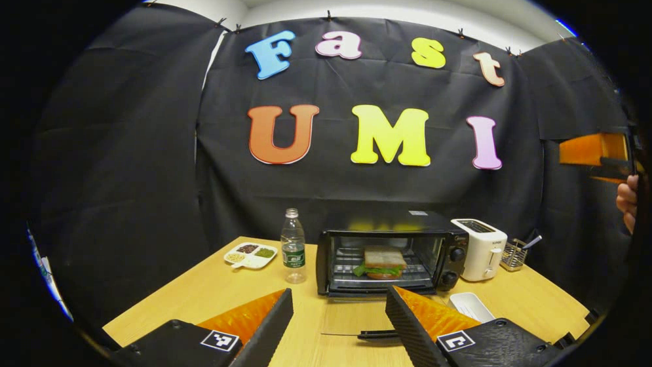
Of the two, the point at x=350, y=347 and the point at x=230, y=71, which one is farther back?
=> the point at x=230, y=71
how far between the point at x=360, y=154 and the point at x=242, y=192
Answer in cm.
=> 51.7cm
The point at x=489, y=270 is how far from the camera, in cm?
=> 37.7cm
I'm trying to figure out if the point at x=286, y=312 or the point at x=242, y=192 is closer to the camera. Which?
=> the point at x=286, y=312
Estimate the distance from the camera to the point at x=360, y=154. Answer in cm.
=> 82.9cm
